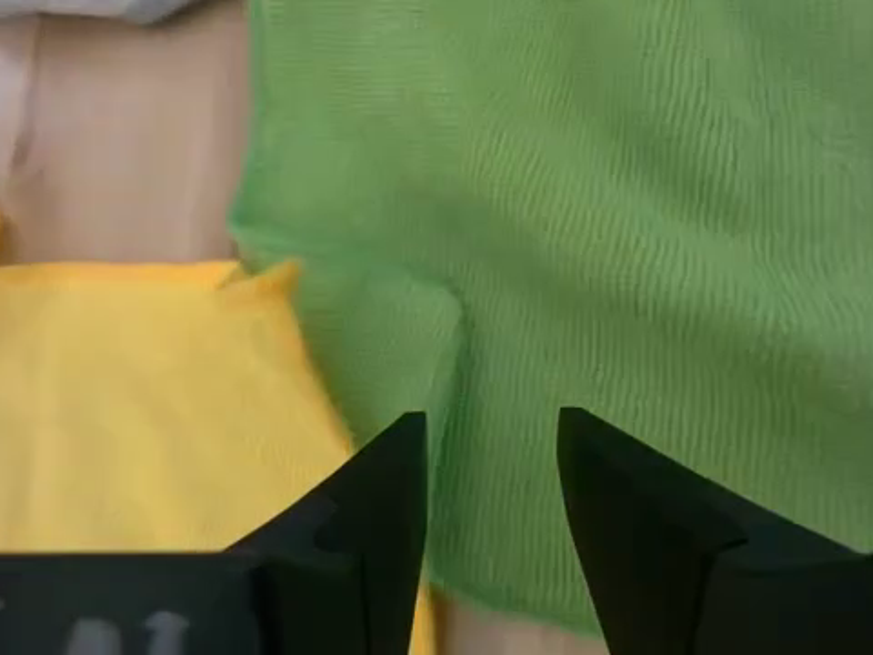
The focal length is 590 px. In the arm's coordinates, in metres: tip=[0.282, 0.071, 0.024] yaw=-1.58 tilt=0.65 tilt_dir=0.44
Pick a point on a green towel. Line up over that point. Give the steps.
Green towel: at (637, 208)
Spot straight below the gripper: (520, 443)
Offset right in the image ≈ 0.031 m
Offset up in the image ≈ 0.053 m
Image right, in the arm's axes = (cos(yaw), sin(yaw)) = (cos(-1.58), sin(-1.58)) = (-0.009, -1.000)
Image up, in the arm's axes = (-sin(yaw), cos(yaw)) = (1.000, -0.009)
Move = offset right × image right + offset up × image up = 0.031 × (-0.009, -1.000) + 0.053 × (1.000, -0.009) = (0.053, -0.031) m
Target = tip + move = (0.282, 0.071) + (0.053, -0.031) = (0.335, 0.040) m
Distance to move = √(0.053² + (-0.031)²) = 0.061 m
Already lined up (within 0.02 m)? 0.061 ≥ 0.02, so no
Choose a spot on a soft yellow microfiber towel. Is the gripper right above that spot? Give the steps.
Soft yellow microfiber towel: at (91, 412)
Spot straight below the gripper: (520, 443)
Offset right in the image ≈ -0.133 m
Offset up in the image ≈ 0.012 m
Image right, in the arm's axes = (cos(yaw), sin(yaw)) = (cos(-1.58), sin(-1.58)) = (-0.009, -1.000)
Image up, in the arm's axes = (-sin(yaw), cos(yaw)) = (1.000, -0.009)
Move = offset right × image right + offset up × image up = -0.133 × (-0.009, -1.000) + 0.012 × (1.000, -0.009) = (0.013, 0.133) m
Target = tip + move = (0.282, 0.071) + (0.013, 0.133) = (0.295, 0.204) m
Distance to move = √(0.013² + 0.133²) = 0.134 m
Lined up (within 0.02 m)? 0.134 ≥ 0.02, so no
